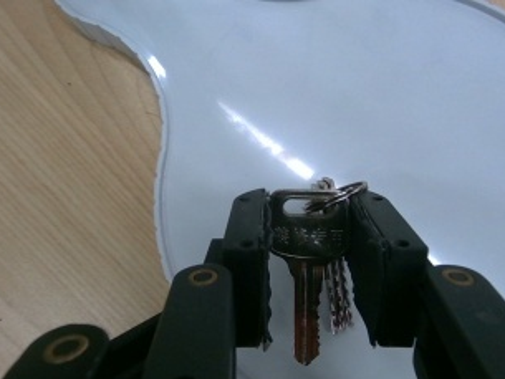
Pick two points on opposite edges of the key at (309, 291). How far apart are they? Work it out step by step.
True size ~ 4.6 cm
Opposite edges: (309, 191), (309, 363)
Size in the image = 363 - 191 = 172 px
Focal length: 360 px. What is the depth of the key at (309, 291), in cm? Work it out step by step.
Distance from the camera = focal length * true size / size in the image = 360 * 4.6 / 172 = 9.6 cm
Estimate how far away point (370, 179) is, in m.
0.134
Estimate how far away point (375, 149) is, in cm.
13.5
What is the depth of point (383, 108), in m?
0.138
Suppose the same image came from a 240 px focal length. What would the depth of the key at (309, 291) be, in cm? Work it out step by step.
Distance from the camera = focal length * true size / size in the image = 240 * 4.6 / 172 = 6.4 cm
